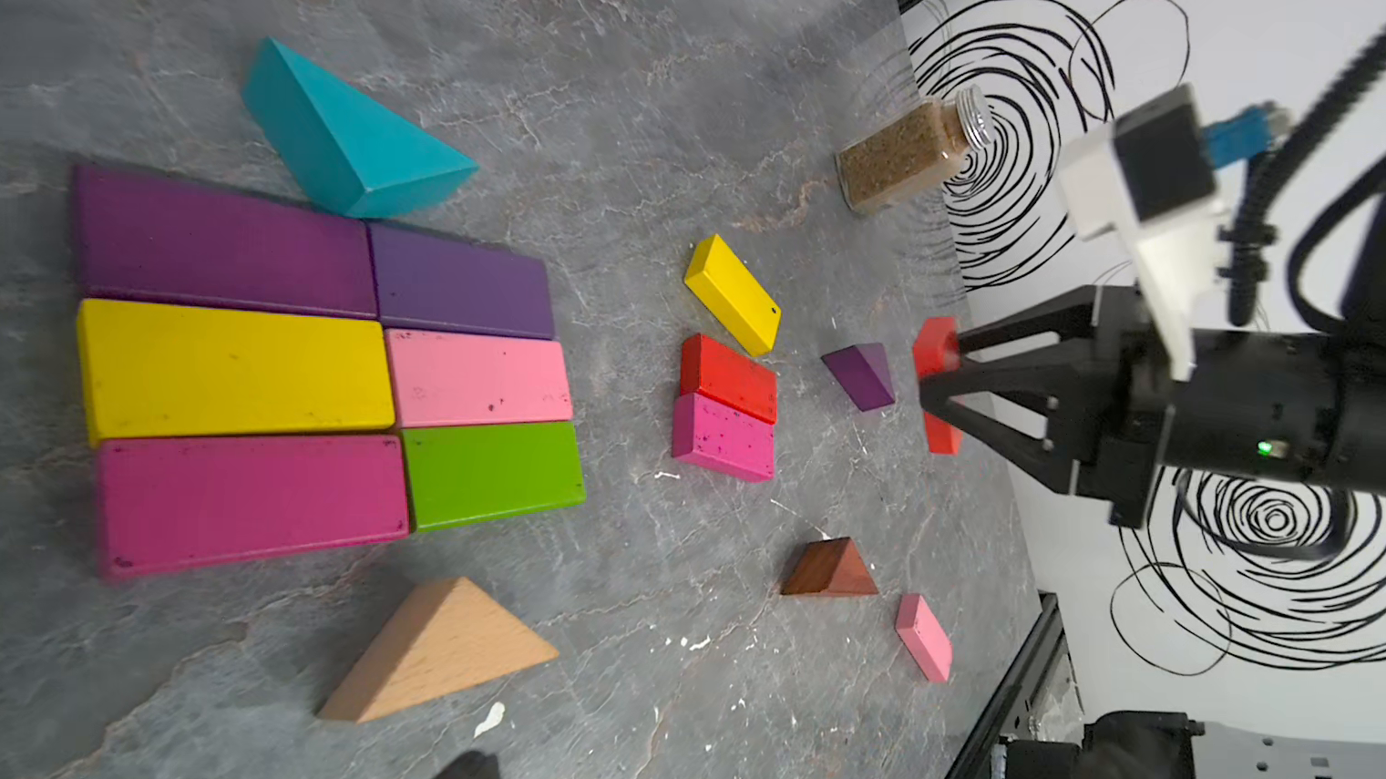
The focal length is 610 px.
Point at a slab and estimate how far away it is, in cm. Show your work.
Location: (198, 500)
Opposite edges: (249, 437), (254, 560)
Size in the image = sqrt((254 - 249)^2 + (560 - 437)^2) = 123 px
Actual size ≈ 2.9 cm
Depth = focal length * actual size / size in the image = 610 * 2.9 / 123 = 14.4 cm
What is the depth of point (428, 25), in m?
0.232
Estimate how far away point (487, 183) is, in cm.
23.9
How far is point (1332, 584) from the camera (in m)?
0.614
